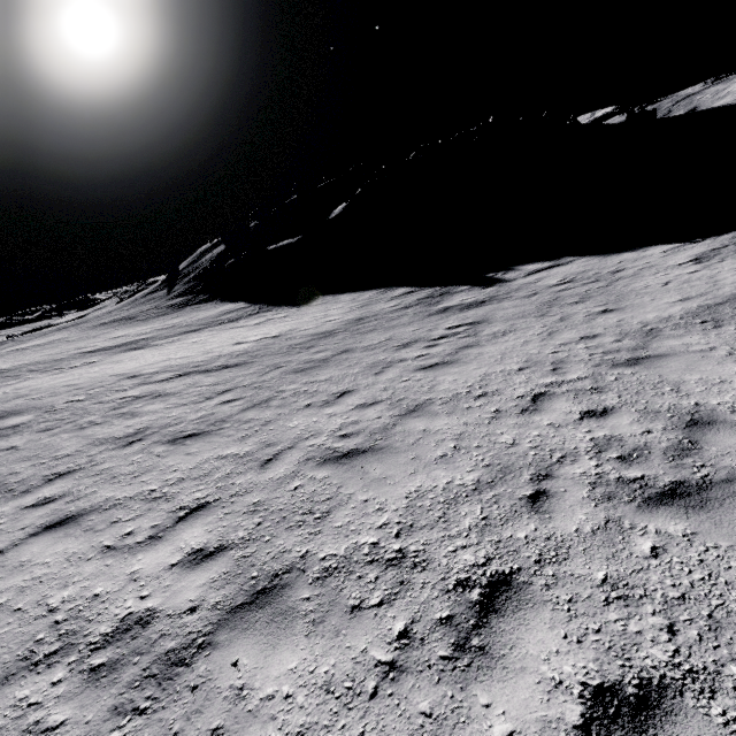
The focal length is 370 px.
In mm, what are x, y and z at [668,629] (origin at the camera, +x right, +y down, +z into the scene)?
(2182, 1898, 2670)

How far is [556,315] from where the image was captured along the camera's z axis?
11336 millimetres

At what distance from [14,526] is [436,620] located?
22.1 feet

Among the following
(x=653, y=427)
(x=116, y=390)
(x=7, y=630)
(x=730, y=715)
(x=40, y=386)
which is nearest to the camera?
(x=730, y=715)

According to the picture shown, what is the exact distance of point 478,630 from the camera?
2922 mm

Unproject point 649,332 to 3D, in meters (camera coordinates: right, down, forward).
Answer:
(6.52, -0.81, 8.53)

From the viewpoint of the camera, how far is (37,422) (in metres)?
11.2

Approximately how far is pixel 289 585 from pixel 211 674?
0.90 meters

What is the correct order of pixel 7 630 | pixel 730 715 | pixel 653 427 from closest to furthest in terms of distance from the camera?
pixel 730 715 < pixel 7 630 < pixel 653 427

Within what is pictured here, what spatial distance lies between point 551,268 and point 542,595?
17.8 m

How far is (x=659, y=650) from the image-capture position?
2.56m

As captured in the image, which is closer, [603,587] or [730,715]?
[730,715]

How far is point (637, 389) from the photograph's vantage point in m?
6.17

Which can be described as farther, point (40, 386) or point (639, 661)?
point (40, 386)

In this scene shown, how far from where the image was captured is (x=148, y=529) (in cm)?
504

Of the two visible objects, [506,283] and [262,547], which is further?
[506,283]

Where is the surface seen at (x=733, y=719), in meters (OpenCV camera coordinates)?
(2.14, 2.06, 2.16)

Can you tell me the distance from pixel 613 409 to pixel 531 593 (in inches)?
147

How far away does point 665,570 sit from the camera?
309 cm

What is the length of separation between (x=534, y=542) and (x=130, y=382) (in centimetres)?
1513

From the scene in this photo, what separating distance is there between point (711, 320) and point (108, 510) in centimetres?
1270

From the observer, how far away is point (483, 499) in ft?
14.3

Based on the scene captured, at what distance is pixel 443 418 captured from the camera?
652 cm
